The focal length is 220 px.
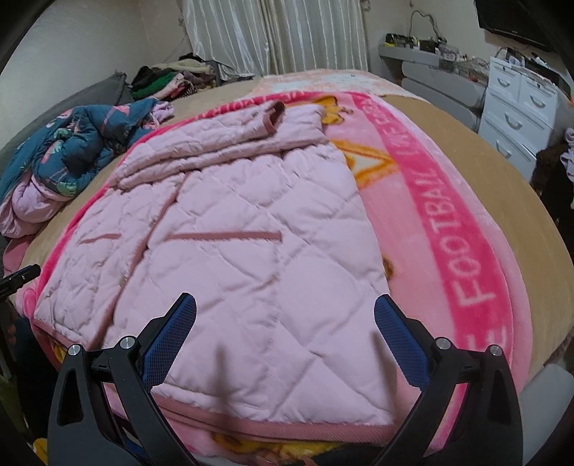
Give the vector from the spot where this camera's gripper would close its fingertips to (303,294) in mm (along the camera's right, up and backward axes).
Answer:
(13, -8, -34)

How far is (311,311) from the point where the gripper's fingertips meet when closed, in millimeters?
33

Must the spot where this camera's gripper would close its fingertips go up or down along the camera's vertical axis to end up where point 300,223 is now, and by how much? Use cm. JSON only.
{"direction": "up", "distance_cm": 4.9}

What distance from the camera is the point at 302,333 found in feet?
0.451

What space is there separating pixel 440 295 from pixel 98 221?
547 mm

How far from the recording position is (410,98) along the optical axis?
2.050 feet

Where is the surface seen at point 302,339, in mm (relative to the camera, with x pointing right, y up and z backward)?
(12, -69, -134)

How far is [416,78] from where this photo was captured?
135.0cm

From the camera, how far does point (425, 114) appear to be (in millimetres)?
494

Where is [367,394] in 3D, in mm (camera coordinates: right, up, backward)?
(48, -93, -98)

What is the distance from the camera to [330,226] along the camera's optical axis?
21.6 cm

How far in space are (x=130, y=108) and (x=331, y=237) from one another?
45.33 inches

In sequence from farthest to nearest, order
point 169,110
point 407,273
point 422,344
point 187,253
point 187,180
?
point 169,110
point 187,180
point 187,253
point 407,273
point 422,344

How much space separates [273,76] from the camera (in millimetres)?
1387

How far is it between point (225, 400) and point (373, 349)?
0.349 ft

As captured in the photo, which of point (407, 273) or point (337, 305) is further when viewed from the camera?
point (407, 273)

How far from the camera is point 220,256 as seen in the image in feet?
0.670

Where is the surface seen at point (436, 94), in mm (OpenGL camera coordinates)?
(1173, 1100, -1143)

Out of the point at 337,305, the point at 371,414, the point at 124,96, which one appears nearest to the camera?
the point at 371,414

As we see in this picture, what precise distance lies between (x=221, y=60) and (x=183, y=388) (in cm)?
307.1

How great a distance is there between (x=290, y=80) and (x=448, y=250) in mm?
1322

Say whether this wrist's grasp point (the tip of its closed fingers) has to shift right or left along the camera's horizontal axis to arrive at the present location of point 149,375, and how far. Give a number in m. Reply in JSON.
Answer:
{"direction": "left", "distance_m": 0.050}

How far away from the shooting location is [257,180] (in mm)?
296

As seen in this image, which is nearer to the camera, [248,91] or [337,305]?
[337,305]

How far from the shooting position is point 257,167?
1.073 ft

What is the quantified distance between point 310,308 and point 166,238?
0.193m
